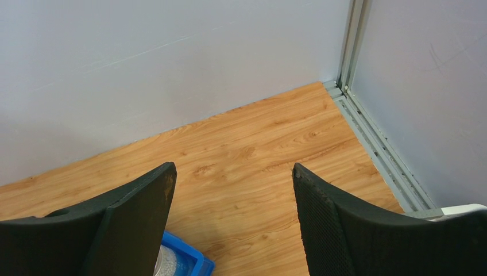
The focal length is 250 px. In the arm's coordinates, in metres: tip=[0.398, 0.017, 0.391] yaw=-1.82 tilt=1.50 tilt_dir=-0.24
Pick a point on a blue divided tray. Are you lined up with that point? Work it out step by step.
Blue divided tray: pixel (173, 241)
Where the gripper would land if it went straight down: (279, 267)
Gap right in the image ≈ -0.173 m
Gap up in the image ≈ 0.033 m
Image right, in the arm's axes = (cos(yaw), sin(yaw)) = (cos(-1.82), sin(-1.82)) = (-0.247, -0.969)
Image up, in the arm's axes = (-sin(yaw), cos(yaw)) = (0.969, -0.247)
Move = gap right × image right + gap up × image up = -0.173 × (-0.247, -0.969) + 0.033 × (0.969, -0.247) = (0.075, 0.159) m
New position = tip + move = (0.398, 0.017) + (0.075, 0.159) = (0.473, 0.176) m
Distance to move = √(0.075² + 0.159²) = 0.176 m
Lined up (within 0.02 m)? 0.176 ≥ 0.02, so no
